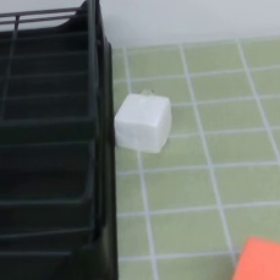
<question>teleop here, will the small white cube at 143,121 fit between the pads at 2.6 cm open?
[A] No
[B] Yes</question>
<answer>A</answer>
